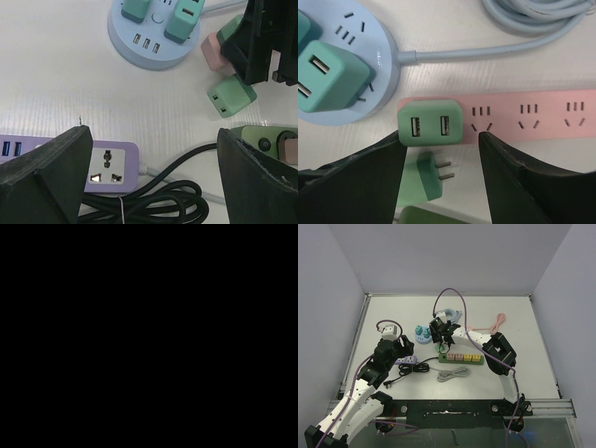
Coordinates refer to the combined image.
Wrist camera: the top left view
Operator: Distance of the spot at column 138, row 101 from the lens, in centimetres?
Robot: 33.2 cm.
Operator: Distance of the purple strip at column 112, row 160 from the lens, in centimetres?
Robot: 28.3 cm.
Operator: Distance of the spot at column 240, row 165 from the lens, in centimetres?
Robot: 10.1 cm.
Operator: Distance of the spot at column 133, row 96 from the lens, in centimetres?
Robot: 33.2 cm.
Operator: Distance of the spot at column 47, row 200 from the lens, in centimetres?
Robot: 9.7 cm.
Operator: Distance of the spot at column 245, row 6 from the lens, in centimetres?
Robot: 40.1 cm.
